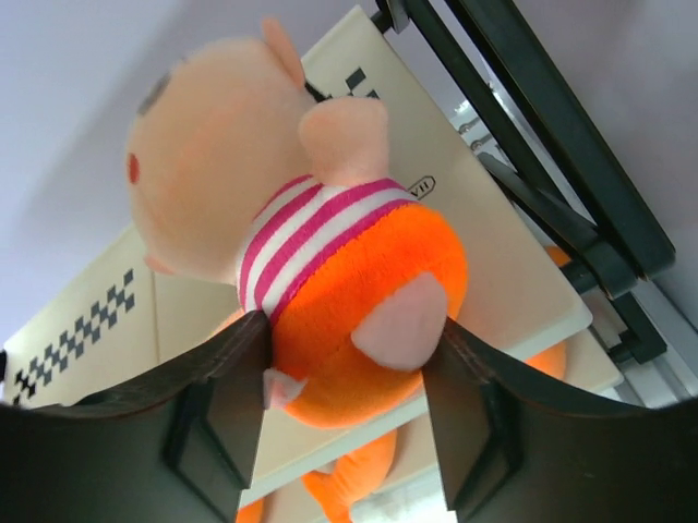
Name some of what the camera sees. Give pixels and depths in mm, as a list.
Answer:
- striped doll (327, 250): 123 mm

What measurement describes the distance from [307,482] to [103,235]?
35.6cm

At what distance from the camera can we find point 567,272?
161 mm

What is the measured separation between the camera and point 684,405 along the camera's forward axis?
0.04 meters

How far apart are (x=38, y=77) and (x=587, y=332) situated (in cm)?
48.1

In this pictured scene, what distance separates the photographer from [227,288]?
264 millimetres

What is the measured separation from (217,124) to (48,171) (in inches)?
13.35

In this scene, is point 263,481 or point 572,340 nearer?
point 263,481

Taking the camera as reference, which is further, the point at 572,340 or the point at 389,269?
the point at 572,340

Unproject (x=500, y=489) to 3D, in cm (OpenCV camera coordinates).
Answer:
(2.7, 4.0, 7.4)

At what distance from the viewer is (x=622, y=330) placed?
32.1cm

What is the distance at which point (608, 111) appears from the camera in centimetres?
22.6

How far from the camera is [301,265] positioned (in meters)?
0.13

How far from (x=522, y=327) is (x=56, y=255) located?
21.13 inches

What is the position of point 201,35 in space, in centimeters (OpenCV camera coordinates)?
(-12.3, -18.9, 35.9)

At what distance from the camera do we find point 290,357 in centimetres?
12.7

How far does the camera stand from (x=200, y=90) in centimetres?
18.3

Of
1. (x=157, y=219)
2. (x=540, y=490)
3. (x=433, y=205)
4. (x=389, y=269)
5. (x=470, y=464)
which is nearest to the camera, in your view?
(x=540, y=490)
